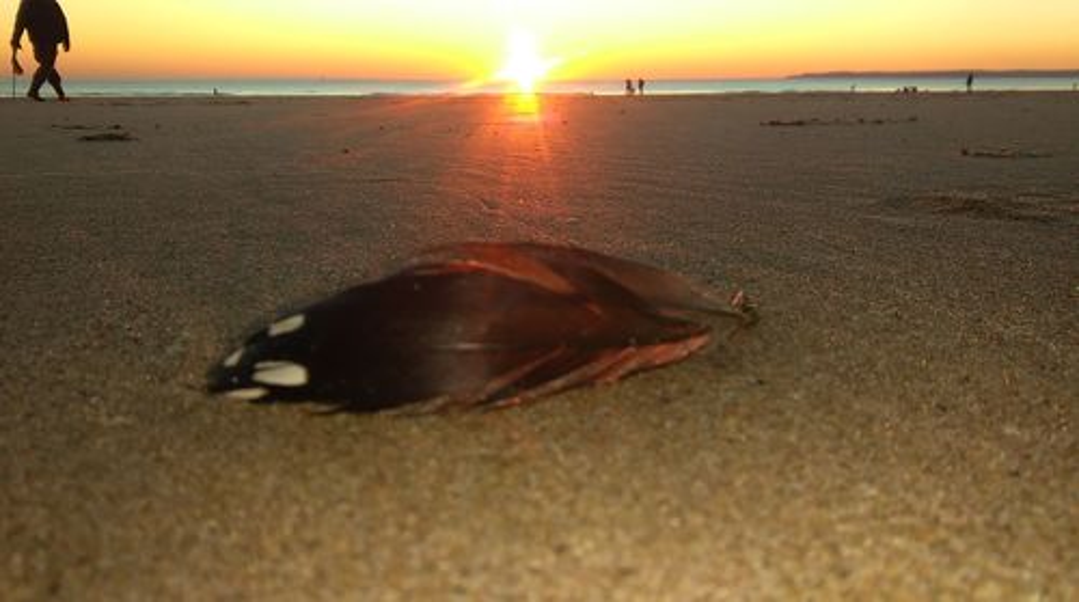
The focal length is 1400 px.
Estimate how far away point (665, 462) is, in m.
0.228
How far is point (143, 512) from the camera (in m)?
0.212
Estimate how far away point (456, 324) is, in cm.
23.2
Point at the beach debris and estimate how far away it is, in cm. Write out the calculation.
Pixel: (477, 333)
Endpoints: (214, 367), (745, 298)
Apparent size = √((745 − 214)² + (367 − 298)²) = 535 px
True size ≈ 9.0 cm
Depth = focal length × true size / apparent size = 1400 × 9.0 / 535 = 23.6 cm
